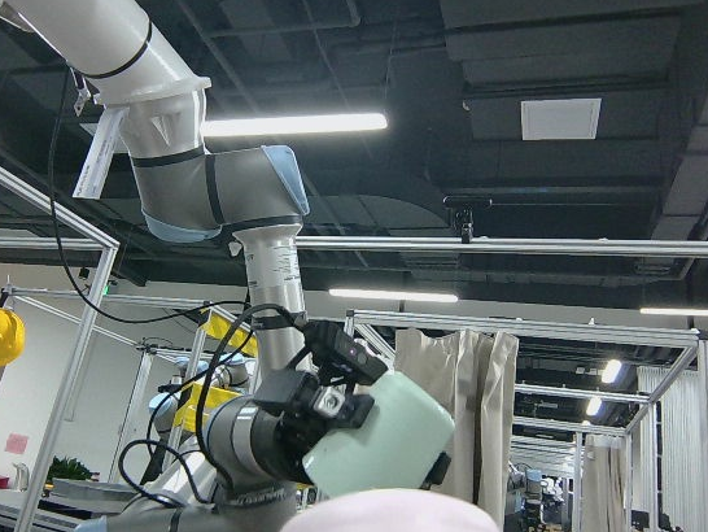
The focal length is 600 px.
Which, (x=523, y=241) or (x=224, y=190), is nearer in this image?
(x=224, y=190)

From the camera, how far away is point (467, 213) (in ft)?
5.10

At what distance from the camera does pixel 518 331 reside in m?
2.02

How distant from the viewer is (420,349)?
2127 millimetres

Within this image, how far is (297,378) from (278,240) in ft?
1.35

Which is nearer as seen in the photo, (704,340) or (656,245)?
(656,245)

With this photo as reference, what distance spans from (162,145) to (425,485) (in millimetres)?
604

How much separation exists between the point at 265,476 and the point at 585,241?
1074mm

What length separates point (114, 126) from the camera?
0.83 m

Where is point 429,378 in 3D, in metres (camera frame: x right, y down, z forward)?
(0.262, 0.389, 2.087)

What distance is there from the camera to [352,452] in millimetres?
525

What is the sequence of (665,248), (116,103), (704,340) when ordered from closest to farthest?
(116,103) < (665,248) < (704,340)

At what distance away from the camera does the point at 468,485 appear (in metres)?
1.86

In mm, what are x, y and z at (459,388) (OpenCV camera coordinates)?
(344, 399, 1964)

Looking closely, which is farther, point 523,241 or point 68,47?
point 523,241

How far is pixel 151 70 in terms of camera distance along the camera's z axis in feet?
2.67

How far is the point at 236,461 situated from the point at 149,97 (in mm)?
501

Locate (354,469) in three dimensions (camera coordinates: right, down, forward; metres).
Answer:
(0.000, 0.176, 0.520)

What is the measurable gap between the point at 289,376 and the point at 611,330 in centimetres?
168.1

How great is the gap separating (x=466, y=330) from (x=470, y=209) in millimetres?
613

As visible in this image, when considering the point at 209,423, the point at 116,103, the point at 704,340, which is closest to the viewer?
the point at 209,423

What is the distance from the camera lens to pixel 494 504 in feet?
5.91

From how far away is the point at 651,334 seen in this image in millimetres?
1940
